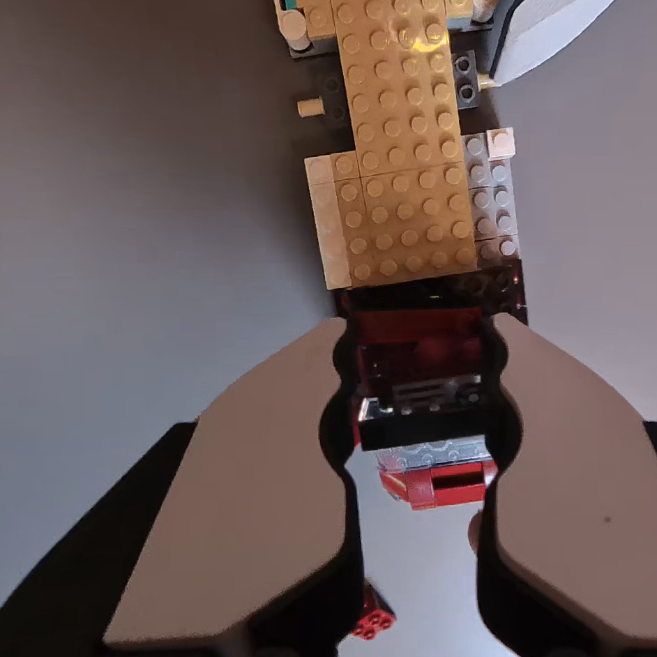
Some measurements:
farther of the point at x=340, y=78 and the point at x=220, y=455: the point at x=340, y=78
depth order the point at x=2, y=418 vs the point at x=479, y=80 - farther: the point at x=2, y=418
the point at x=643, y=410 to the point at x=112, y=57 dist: 21.8 cm
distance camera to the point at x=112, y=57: 20.1 cm
